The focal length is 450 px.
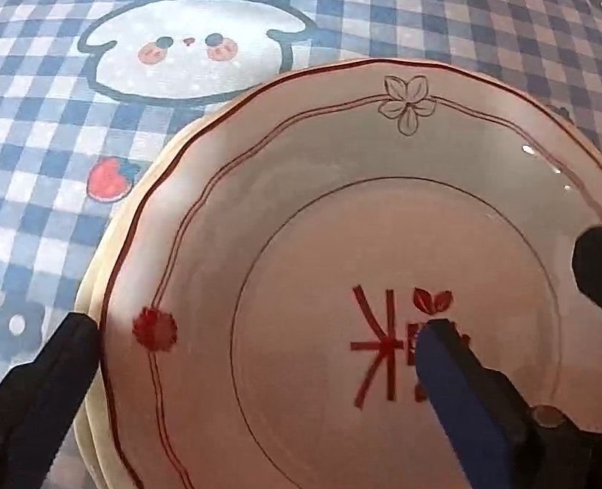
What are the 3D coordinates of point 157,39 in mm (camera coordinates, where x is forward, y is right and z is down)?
(211, -74, -107)

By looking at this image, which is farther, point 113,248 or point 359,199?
point 359,199

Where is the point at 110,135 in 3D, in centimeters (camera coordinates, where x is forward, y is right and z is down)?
(19.3, -8.8, -5.0)

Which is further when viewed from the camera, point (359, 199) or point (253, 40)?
point (253, 40)

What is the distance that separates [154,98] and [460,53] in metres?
0.160

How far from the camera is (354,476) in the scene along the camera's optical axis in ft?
0.420

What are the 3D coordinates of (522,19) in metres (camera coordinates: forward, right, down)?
(0.228, 0.139, -0.131)

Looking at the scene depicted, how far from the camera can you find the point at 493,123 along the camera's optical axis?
0.143 m

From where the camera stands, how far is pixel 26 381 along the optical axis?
78mm

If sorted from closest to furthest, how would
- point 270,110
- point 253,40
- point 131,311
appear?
point 131,311
point 270,110
point 253,40

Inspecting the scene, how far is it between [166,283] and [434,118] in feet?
0.331

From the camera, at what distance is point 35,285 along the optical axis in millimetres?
170

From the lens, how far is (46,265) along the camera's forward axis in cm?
17.3

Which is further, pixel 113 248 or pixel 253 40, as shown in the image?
pixel 253 40

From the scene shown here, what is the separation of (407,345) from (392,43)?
15.4 cm

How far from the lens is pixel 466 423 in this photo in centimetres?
8.7

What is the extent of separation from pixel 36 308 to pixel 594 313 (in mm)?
216

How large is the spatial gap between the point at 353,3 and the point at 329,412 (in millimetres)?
205

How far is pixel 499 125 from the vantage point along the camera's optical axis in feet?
0.467

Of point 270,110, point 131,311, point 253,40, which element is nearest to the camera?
point 131,311

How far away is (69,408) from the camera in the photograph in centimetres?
8.9

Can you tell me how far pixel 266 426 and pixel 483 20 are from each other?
23.7cm

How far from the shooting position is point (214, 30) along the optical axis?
213 millimetres
